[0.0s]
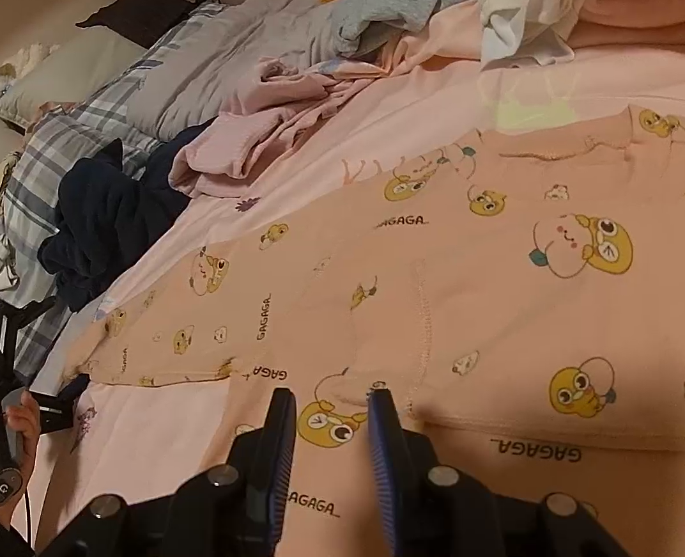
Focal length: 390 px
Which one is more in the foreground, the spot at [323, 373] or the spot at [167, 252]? spot at [323, 373]
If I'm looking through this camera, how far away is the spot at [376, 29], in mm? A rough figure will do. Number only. 356
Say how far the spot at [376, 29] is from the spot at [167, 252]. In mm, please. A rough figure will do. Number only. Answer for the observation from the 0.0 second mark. 335
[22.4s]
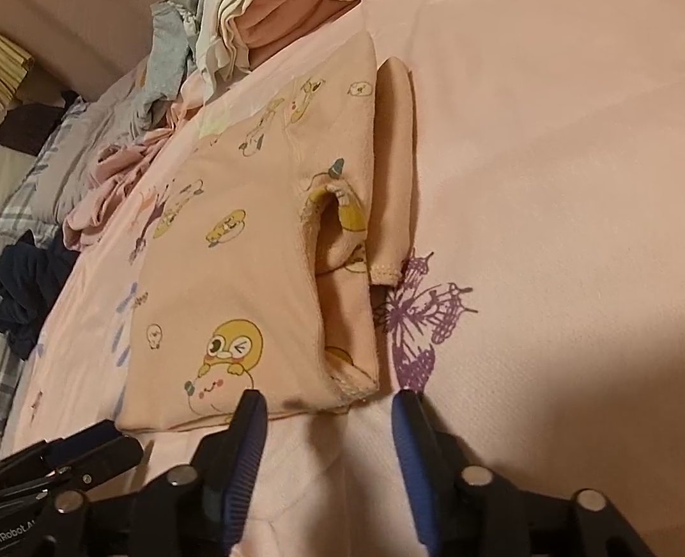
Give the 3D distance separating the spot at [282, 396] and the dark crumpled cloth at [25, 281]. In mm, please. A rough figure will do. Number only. 684
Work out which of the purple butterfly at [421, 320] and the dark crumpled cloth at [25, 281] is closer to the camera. purple butterfly
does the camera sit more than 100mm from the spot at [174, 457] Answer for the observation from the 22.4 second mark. yes
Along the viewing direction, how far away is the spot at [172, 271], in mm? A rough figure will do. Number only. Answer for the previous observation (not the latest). 371
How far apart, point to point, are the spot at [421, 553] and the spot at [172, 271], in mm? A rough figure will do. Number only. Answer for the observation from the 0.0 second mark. 367
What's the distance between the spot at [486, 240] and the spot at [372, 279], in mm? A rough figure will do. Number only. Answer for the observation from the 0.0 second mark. 66
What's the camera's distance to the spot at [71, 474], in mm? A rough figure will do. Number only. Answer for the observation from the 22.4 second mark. 146
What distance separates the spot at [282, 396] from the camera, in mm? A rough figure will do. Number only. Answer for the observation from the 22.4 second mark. 132
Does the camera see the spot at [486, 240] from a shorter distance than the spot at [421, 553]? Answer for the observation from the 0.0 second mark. no
